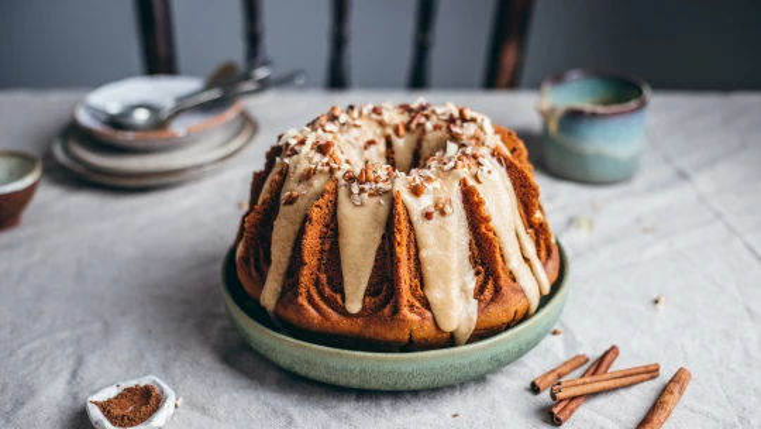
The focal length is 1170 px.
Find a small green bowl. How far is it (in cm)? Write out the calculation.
Position in the image: (389, 361)
Endpoints: (245, 339), (533, 347)
Apparent size = sqrt((533 - 245)^2 + (347 - 339)^2) = 288 px
Physical size: about 19.4 cm
Distance from the camera = focal length * physical size / apparent size = 1170 * 19.4 / 288 = 78.8 cm
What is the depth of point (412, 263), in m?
0.80
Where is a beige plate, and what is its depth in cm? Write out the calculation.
Position in the image: (147, 177)
Endpoints: (58, 162), (251, 140)
Apparent size = sqrt((251 - 58)^2 + (162 - 140)^2) = 194 px
Physical size: about 17.9 cm
Distance from the camera = focal length * physical size / apparent size = 1170 * 17.9 / 194 = 108.0 cm
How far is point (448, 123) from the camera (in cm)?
87.4
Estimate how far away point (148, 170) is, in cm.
107.1
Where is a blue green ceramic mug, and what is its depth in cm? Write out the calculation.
Position in the image: (594, 124)
Endpoints: (592, 182), (594, 71)
Apparent size = sqrt((594 - 592)^2 + (182 - 71)^2) = 111 px
Physical size: about 10.4 cm
Distance from the camera = focal length * physical size / apparent size = 1170 * 10.4 / 111 = 109.6 cm
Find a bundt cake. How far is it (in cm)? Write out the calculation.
Position in the image: (396, 230)
Endpoints: (238, 233), (548, 227)
Apparent size = sqrt((548 - 238)^2 + (233 - 227)^2) = 310 px
Physical size: about 21.2 cm
Distance from the camera = focal length * physical size / apparent size = 1170 * 21.2 / 310 = 80.0 cm
